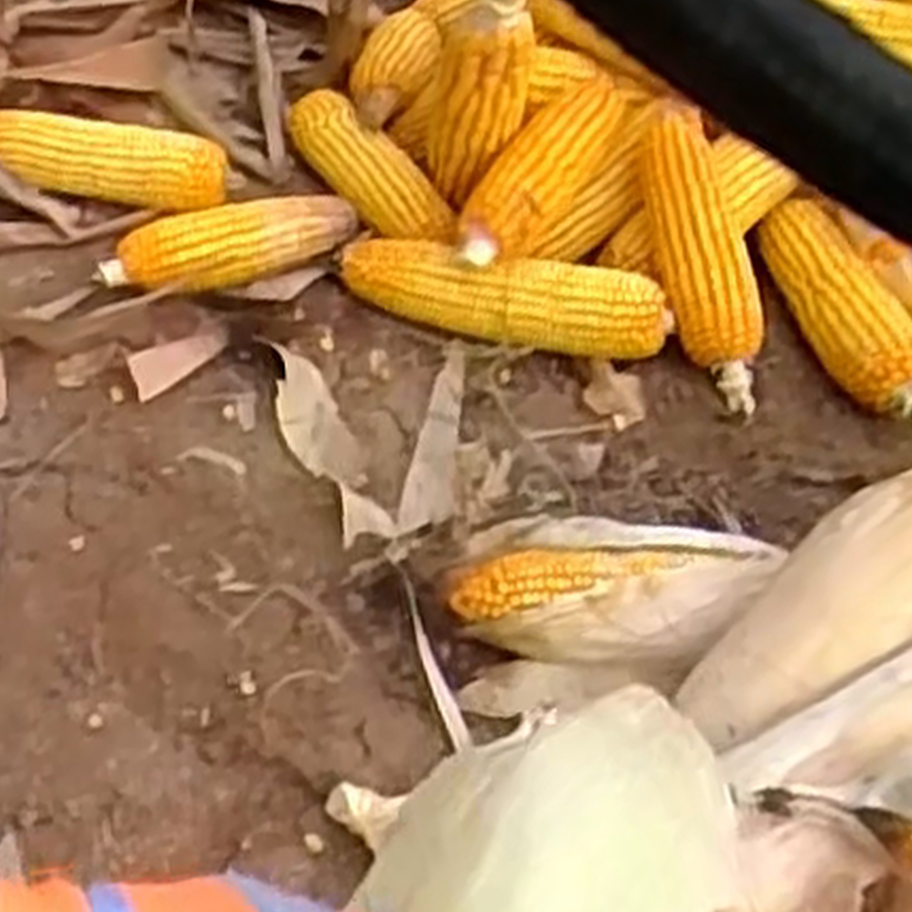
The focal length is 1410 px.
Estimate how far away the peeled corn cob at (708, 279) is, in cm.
90.5
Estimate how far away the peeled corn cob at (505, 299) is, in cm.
91.5
